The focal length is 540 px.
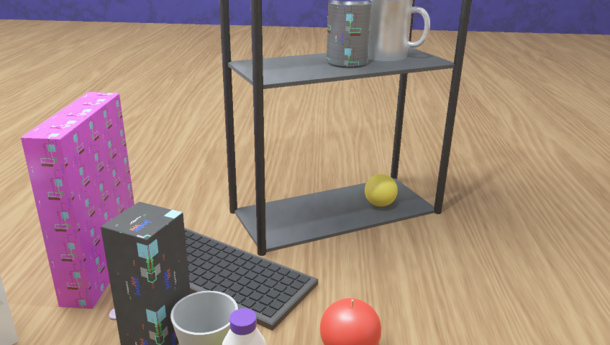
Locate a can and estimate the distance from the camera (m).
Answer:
(348, 33), 0.898 m

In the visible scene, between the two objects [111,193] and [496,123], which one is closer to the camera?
[111,193]

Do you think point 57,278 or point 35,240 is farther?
point 35,240

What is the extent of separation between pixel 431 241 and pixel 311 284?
0.887ft

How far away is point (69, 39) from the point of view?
257.5 centimetres

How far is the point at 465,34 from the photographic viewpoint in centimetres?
93.8

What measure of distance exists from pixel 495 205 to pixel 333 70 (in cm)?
48.1

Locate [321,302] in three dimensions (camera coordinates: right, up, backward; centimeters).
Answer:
(2.5, -20.3, -83.2)

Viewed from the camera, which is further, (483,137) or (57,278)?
(483,137)

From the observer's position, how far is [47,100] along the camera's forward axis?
67.48 inches

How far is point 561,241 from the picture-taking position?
100.6 cm

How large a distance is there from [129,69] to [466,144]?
1.329 meters

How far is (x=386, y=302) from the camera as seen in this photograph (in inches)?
32.93

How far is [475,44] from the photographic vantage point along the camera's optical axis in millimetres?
2606

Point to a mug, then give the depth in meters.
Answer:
(393, 29), 0.954 meters

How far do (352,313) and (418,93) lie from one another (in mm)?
1283

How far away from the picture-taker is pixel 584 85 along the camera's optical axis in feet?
6.510

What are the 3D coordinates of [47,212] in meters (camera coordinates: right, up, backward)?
(-0.355, -0.055, -0.742)

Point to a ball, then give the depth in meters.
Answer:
(380,190), 1.062 meters

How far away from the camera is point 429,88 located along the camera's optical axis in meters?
1.917

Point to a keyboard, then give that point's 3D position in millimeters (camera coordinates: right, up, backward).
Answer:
(245, 278), at (-95, -170, -858)
